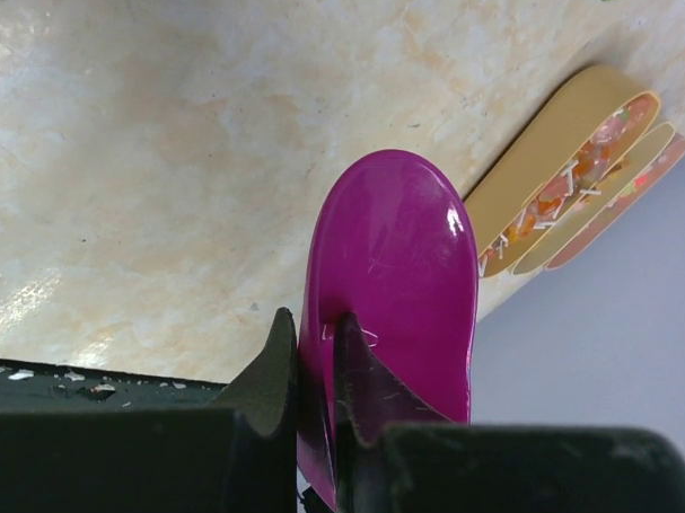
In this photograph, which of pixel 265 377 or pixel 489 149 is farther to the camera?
pixel 489 149

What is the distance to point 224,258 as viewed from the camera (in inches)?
10.57

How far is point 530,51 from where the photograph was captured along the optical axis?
295 millimetres

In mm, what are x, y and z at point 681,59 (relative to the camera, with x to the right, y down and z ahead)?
(306, -179, 452)

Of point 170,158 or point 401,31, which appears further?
point 401,31

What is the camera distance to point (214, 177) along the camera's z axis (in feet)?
0.719

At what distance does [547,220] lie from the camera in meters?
0.430

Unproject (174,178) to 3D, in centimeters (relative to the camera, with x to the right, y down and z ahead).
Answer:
(-7.2, -3.3, 20.4)

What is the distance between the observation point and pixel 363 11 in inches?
7.83

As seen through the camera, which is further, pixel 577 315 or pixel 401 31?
pixel 577 315

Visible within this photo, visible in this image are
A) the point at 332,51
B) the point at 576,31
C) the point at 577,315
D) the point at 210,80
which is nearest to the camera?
the point at 210,80

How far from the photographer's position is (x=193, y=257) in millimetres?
252

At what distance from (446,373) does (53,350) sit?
0.198 meters

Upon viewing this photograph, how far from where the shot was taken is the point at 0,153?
153 millimetres

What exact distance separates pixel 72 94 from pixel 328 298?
106 millimetres

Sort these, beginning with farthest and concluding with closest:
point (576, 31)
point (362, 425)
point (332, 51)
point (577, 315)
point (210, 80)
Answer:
point (577, 315) → point (576, 31) → point (332, 51) → point (210, 80) → point (362, 425)

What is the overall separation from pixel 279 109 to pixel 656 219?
811 mm

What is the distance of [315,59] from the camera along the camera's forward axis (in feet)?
0.664

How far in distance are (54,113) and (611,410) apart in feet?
2.743

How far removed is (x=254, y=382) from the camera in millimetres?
89

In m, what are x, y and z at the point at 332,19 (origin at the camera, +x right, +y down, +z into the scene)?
(-0.004, -0.094, 0.193)

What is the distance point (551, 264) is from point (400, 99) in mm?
427

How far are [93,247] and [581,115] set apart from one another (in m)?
0.311
